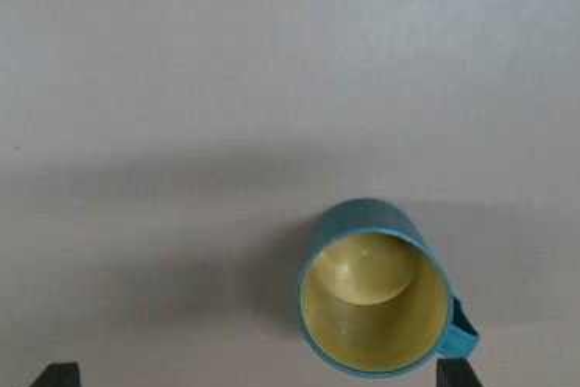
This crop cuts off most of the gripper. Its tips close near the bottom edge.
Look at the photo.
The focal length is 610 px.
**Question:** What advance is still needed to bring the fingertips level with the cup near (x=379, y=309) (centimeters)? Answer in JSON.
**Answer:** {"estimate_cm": 23.0}

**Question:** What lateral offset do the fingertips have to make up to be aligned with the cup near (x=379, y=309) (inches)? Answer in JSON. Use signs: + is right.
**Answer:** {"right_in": 2.6}

